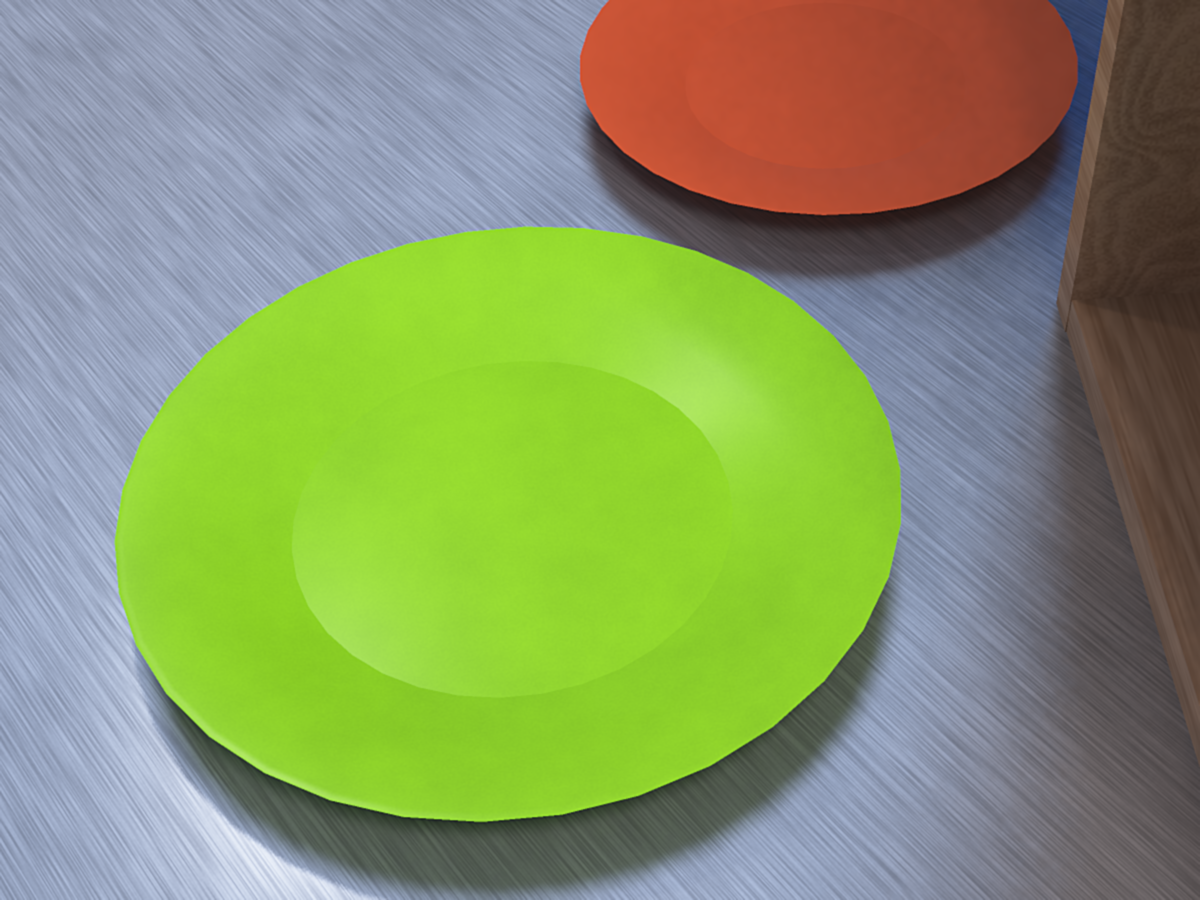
The segment joining the plate at column 508, row 523 and the spot at column 751, row 109 has a length of 24.1 centimeters.
The segment joining the spot at column 795, row 617 and the spot at column 262, row 595 has a length of 17.1 centimeters.
The segment joining the spot at column 471, row 246 and the spot at column 182, row 584 has a length of 17.7 centimeters.
The segment joining the spot at column 820, row 486 and the spot at column 554, row 866 has a length of 15.7 centimeters.
Seen from the camera, the plate at column 508, row 523 lies at a depth of 60.3 centimeters.
